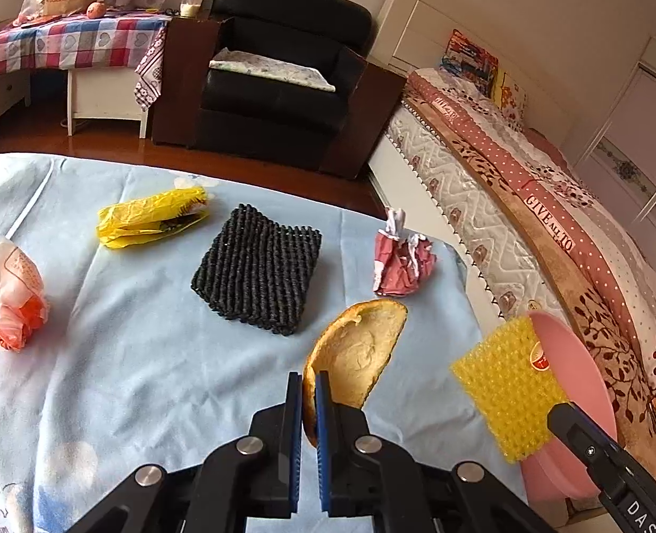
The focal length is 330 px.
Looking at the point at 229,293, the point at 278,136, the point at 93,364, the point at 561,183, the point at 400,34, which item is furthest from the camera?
the point at 400,34

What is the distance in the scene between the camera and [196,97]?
40.23 inches

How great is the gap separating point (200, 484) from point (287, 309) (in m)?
0.165

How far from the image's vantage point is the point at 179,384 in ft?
0.553

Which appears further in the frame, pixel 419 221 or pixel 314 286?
pixel 419 221

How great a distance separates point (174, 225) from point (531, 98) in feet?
8.040

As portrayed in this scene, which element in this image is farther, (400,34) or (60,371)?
(400,34)

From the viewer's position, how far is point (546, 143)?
169.5 centimetres

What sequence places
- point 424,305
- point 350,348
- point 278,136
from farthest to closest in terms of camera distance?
point 278,136 > point 424,305 > point 350,348

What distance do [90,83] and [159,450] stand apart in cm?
141.2

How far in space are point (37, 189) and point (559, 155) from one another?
243.9 centimetres

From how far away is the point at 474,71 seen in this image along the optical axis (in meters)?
1.507

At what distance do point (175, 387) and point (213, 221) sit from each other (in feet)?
0.485

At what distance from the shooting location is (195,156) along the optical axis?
1185 mm

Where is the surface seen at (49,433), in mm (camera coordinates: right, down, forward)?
(-153, 87, 112)

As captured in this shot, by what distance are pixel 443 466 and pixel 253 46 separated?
1.633 meters

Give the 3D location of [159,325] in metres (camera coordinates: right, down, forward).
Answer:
(-0.108, 0.036, 0.189)

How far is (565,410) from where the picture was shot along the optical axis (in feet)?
0.461

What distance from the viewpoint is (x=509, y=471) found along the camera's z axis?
198mm

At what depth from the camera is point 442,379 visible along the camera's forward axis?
0.247 m

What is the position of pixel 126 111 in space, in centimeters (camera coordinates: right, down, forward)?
(-79.6, -65.5, 103.8)

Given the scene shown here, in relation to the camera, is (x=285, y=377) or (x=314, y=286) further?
(x=314, y=286)

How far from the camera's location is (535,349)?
0.163 meters
